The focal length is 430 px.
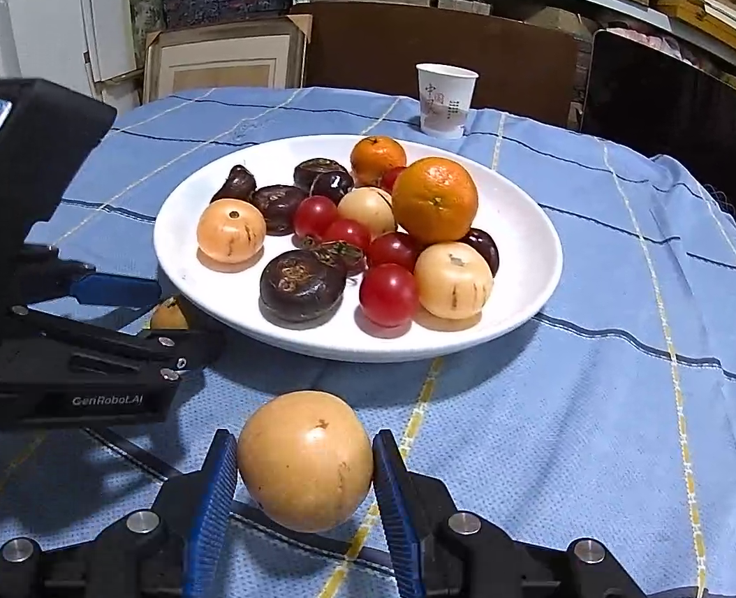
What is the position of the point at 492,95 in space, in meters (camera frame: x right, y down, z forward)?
(0.389, -0.610, 1.156)

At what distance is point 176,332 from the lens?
0.579 feet

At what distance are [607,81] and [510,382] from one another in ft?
3.858

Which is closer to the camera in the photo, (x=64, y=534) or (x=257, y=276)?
(x=64, y=534)

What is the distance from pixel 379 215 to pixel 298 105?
0.400 metres

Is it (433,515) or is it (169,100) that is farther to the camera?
(169,100)

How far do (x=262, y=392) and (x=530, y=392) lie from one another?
0.133m

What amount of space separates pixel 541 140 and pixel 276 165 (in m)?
0.374

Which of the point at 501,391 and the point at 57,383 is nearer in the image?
the point at 57,383

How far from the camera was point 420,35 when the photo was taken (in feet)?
3.677

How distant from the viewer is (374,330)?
0.711ft

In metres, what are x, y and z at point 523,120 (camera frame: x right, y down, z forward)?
(0.235, -0.263, 0.569)

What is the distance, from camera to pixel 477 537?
7.0 centimetres

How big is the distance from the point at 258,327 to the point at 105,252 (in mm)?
187

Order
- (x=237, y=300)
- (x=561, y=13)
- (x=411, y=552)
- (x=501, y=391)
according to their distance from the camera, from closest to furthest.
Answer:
(x=411, y=552), (x=501, y=391), (x=237, y=300), (x=561, y=13)

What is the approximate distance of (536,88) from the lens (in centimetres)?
110.3

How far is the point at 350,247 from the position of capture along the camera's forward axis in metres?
0.236

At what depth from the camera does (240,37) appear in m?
1.200

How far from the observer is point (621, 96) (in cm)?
96.5

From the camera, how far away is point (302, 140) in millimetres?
349

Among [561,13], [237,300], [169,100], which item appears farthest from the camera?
[561,13]

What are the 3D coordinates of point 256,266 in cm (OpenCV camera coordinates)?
(-6.6, -2.0, 25.2)

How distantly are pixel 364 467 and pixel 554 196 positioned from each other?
36.7 centimetres
